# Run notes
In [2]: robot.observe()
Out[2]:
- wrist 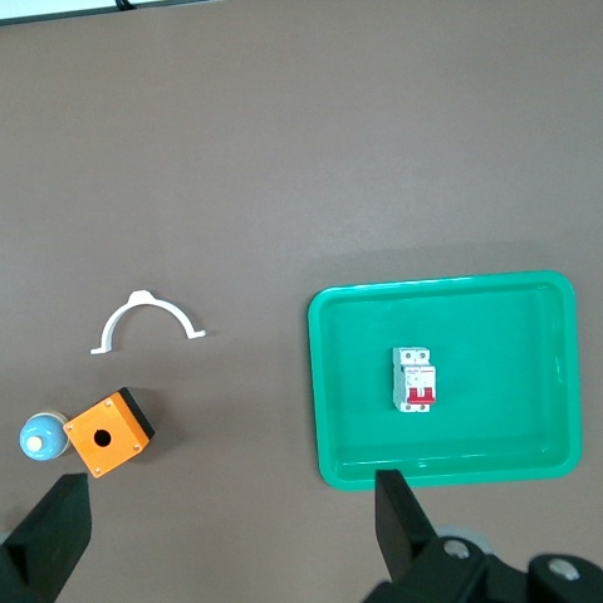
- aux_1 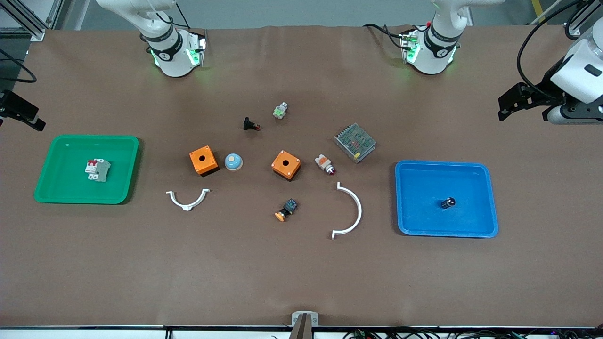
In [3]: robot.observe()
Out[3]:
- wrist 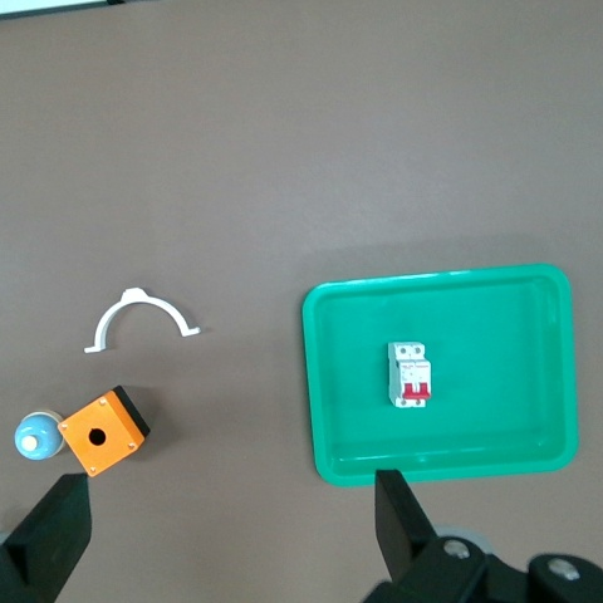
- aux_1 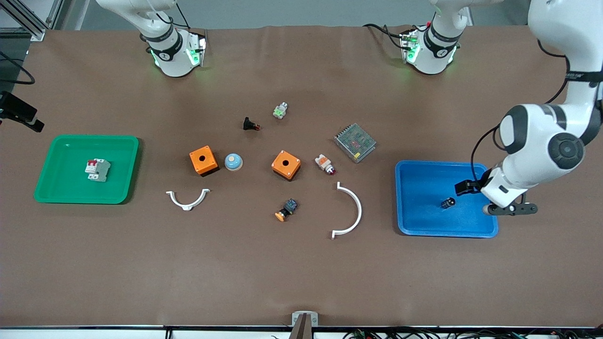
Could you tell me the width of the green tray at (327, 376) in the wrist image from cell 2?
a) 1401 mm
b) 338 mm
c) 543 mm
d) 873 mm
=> b) 338 mm
